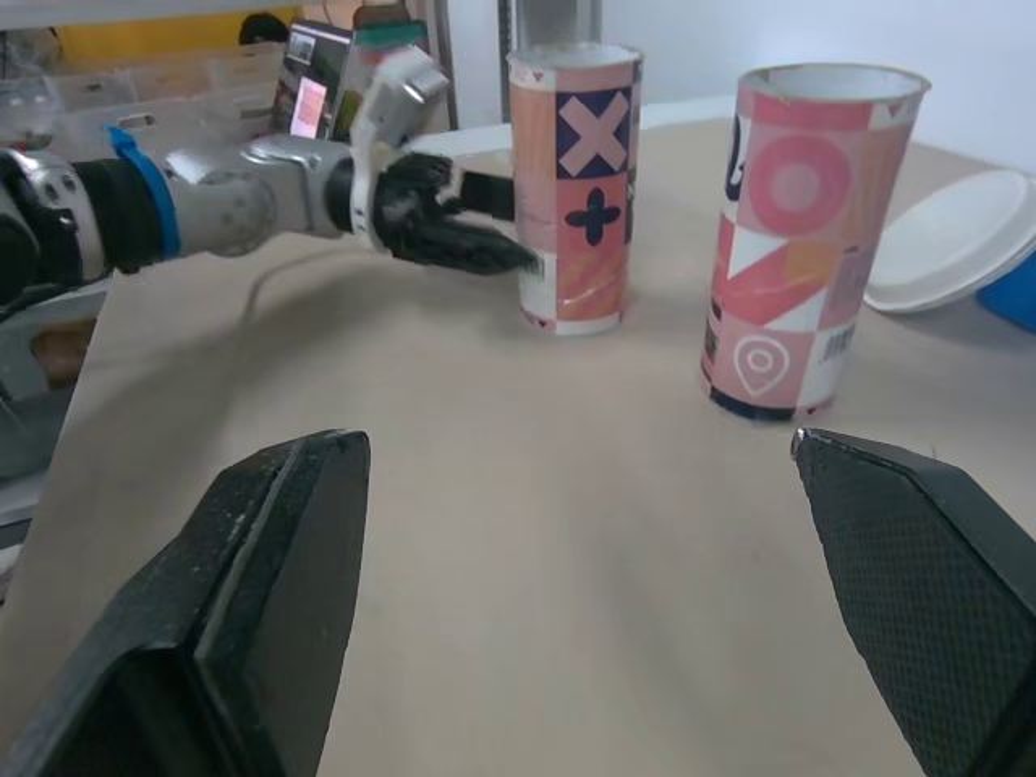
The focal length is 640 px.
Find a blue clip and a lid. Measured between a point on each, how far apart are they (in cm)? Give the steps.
Blue clip: at (123, 146), depth ≈ 34.6 cm
Lid: at (965, 235), depth ≈ 34.2 cm
Offset in the image plane ≈ 46.3 cm
Depth offset = 34.6 − 34.2 = 0.4 cm
Straight-line distance = √(offset in the image plane² + depth offset²) = √(46.3² + 0.4²) = 46.3 cm
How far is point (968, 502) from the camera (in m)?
0.069
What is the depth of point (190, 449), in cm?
30.5
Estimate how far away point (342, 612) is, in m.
0.080
